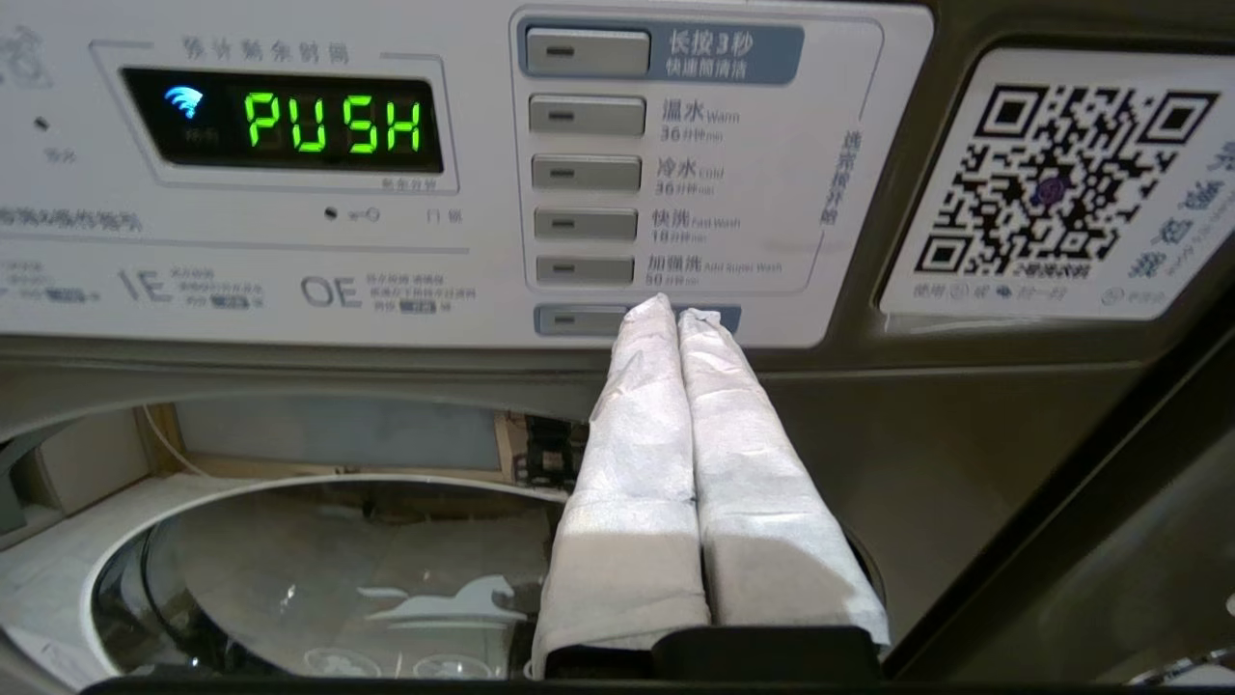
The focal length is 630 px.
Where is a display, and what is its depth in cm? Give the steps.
Position in the image: (229, 119)
Edges: (141, 115), (436, 127)
Apparent size = √((436 − 141)² + (127 − 115)²) = 295 px
Real size ≈ 7.3 cm
Depth = focal length × real size / apparent size = 630 × 7.3 / 295 = 15.6 cm
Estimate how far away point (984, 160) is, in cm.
18.0
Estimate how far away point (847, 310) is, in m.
0.212
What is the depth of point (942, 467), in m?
0.274
